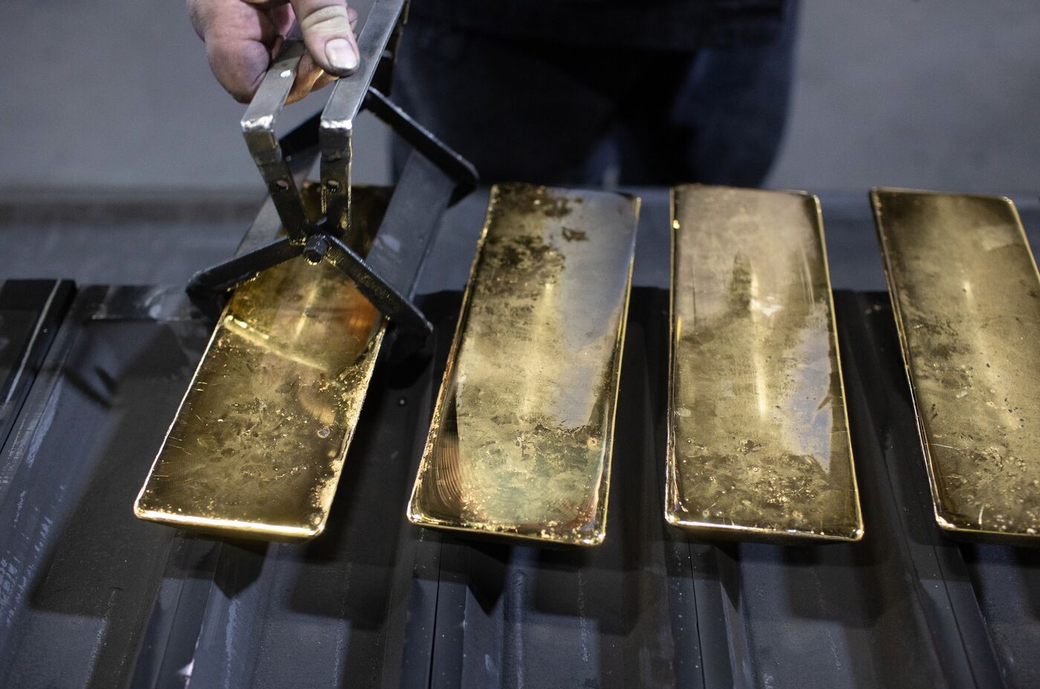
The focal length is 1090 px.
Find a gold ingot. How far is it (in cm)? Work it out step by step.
Pixel: (533, 371)
Opposite edges: (498, 533), (570, 194)
Apparent size = sqrt((570 - 498)**2 + (533 - 194)**2) = 347 px
Real size ~ 22.0 cm
Distance = focal length * real size / apparent size = 1090 * 22.0 / 347 = 69.1 cm
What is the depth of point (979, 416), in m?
0.68
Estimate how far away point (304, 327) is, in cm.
71.5
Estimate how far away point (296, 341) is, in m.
0.71
